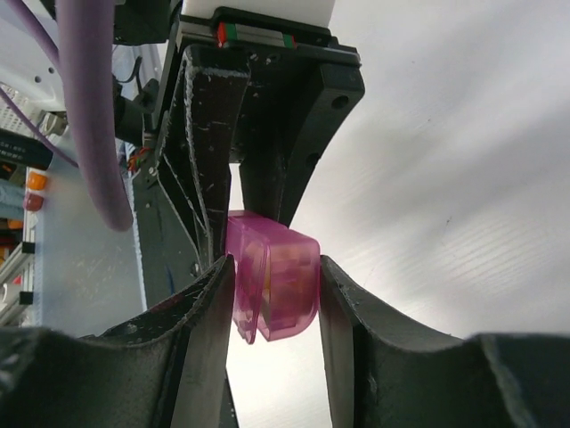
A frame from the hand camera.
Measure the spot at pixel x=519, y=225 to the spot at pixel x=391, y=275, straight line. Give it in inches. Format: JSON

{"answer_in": 3.9}

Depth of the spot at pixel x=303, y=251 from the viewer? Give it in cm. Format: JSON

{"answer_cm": 13.1}

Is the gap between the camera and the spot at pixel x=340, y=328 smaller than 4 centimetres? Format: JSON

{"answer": false}

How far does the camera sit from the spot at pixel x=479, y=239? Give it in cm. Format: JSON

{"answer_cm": 25.2}

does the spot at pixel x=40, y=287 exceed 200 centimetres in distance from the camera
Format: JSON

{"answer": false}

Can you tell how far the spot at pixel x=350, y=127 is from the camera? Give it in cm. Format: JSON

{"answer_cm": 34.1}

